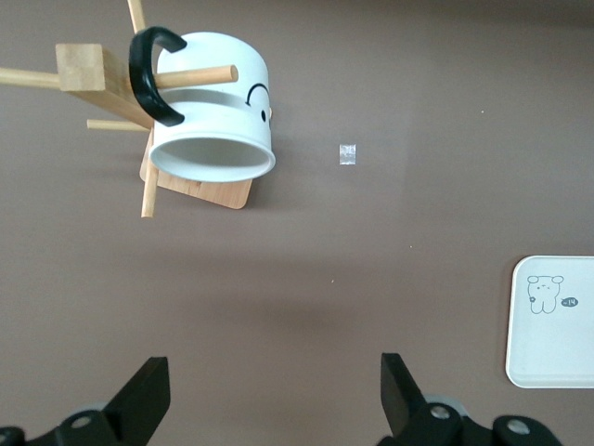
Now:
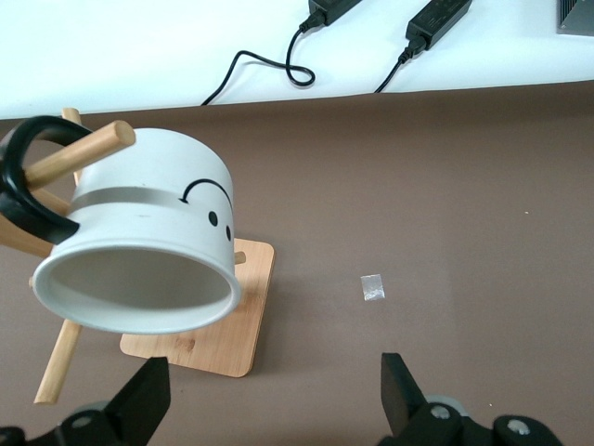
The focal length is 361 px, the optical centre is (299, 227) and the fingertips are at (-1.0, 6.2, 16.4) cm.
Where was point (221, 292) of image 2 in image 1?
[258, 161]
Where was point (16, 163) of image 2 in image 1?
[149, 69]
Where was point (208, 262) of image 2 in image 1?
[262, 149]
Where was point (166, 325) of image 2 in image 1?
[214, 176]
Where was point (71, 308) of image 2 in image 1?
[163, 163]
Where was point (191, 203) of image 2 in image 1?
[252, 105]
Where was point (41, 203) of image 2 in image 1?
[163, 99]
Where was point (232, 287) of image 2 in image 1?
[270, 162]
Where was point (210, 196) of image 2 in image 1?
[261, 98]
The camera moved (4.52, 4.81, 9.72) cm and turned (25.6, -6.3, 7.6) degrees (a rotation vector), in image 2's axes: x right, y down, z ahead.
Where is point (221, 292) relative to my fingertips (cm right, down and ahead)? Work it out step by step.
Same point in image 1: (258, 161)
Lens distortion: small
Corrected for the turn = (258, 161) rotated by (-25.6, 6.3, -7.6) degrees = (300, 328)
Shift in x = 300 - 221 = 79 px
Pixels from centre = 300 - 299 = 1 px
Depth = (focal length · move right - pixels from centre · move ahead) / shift = (361 · 4.52 - 1 · 9.72) / 79 = (1631.72 - 9.72) / 79 = 1622 / 79 = 20.5 cm
Right of the camera = (x - centre x) · depth / focal length = (221 - 299) · 20.5 / 361 = -4.4 cm
Down from the camera = (y - centre y) · depth / focal length = (292 - 227) · 20.5 / 361 = 3.7 cm
Offset = (right, down, depth) - fingertips = (-4.4, 3.7, 20.5) - (-1.0, 6.2, 16.4) = (-3.4, -2.5, 4.1) cm
Would the fingertips close on that exact spot? no
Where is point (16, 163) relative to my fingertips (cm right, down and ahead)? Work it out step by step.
Same point in image 1: (149, 69)
Lens distortion: small
Corrected for the turn = (149, 69) rotated by (-25.6, 6.3, -7.6) degrees = (196, 258)
Shift in x = 196 - 16 = 180 px
Pixels from centre = 196 - 299 = -103 px
Depth = (focal length · move right - pixels from centre · move ahead) / shift = (361 · 4.52 - (-103) · 9.72) / 180 = (1631.72 - (-1001.16)) / 180 = 2632.88 / 180 = 14.6 cm
Right of the camera ≈ -11.6 cm
Down from the camera ≈ -2.6 cm
Offset = (right, down, depth) - fingertips = (-11.6, -2.6, 14.6) - (-1.0, 6.2, 16.4) = (-10.6, -8.8, -1.8) cm
Would the fingertips close on that exact spot? no
